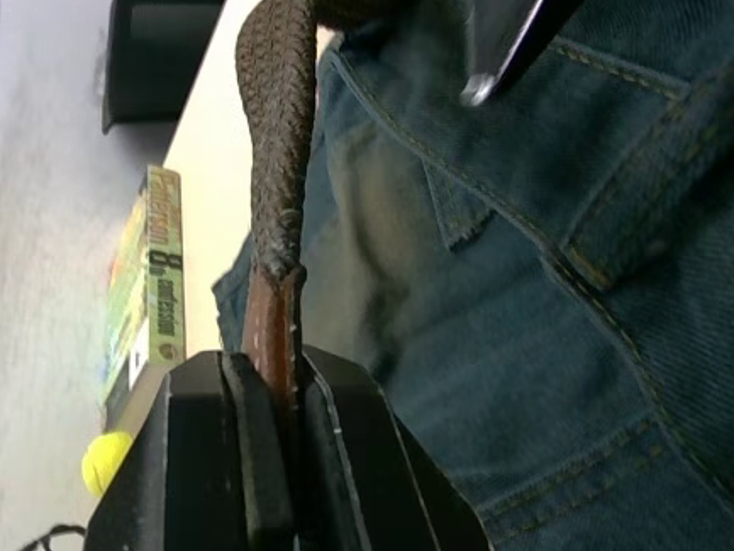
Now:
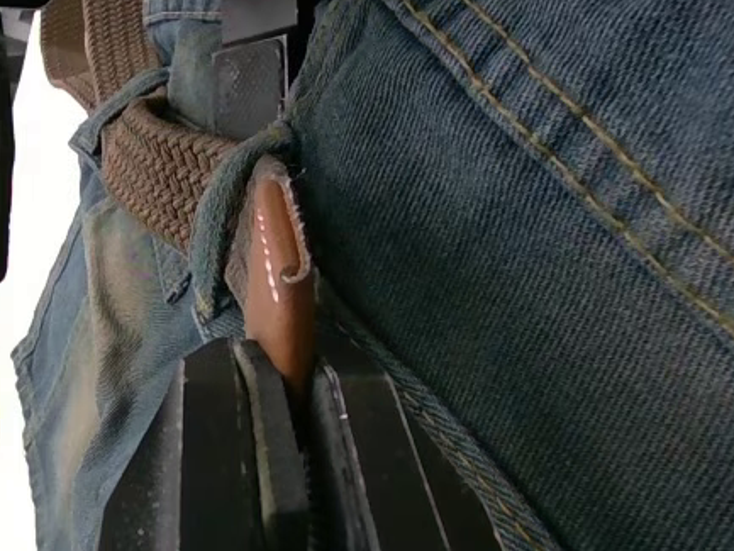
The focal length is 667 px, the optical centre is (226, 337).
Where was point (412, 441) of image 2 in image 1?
on the gripper
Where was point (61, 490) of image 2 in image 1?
hidden
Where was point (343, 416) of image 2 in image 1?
on the gripper
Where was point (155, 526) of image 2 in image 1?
on the gripper
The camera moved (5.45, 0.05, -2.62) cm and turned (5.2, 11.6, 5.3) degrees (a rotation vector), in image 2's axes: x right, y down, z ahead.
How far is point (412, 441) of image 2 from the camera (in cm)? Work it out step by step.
Match in image 1: it moves with the camera, so can't triangulate
Depth by eye ≈ 6.8 cm
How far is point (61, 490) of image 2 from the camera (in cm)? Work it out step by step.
Match in image 1: hidden, so can't triangulate
Depth by eye ≈ 38.8 cm
